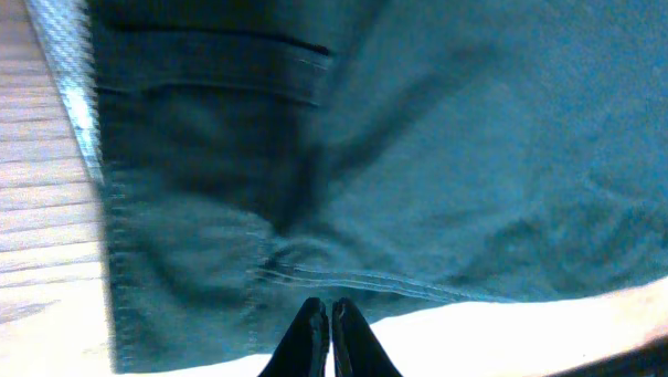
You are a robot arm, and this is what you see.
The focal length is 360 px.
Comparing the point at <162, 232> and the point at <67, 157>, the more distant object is the point at <162, 232>.
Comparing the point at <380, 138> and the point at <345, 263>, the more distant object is the point at <345, 263>.
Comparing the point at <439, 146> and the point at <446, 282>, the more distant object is the point at <446, 282>.
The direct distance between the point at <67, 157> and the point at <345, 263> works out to 9.7 centimeters.
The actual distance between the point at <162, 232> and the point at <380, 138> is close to 7.6 centimeters.
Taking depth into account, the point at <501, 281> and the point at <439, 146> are 9.3 centimeters apart.
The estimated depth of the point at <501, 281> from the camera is 17.8 centimeters.
